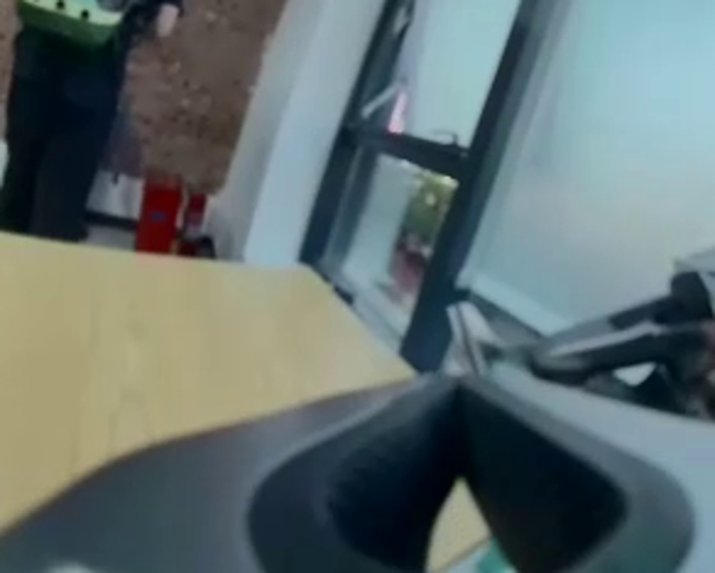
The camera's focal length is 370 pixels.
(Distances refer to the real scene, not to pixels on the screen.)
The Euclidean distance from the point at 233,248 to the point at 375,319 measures 101 cm.
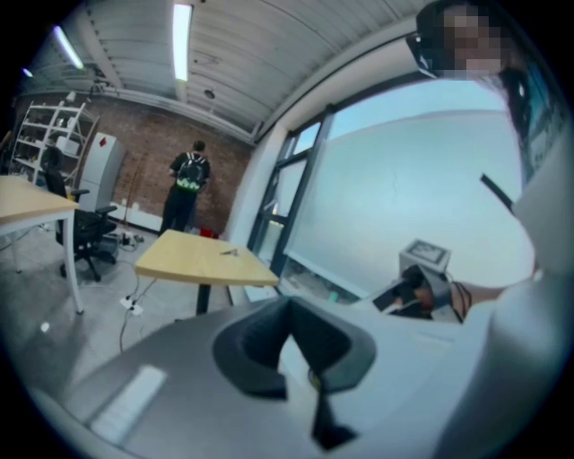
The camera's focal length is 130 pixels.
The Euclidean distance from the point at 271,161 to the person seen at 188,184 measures 138 cm.
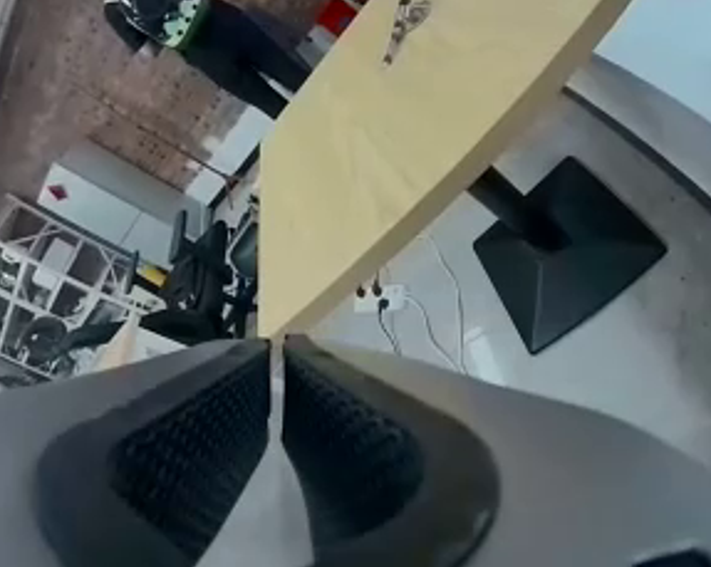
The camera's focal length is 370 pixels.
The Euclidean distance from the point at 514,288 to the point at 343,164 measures 78 cm.
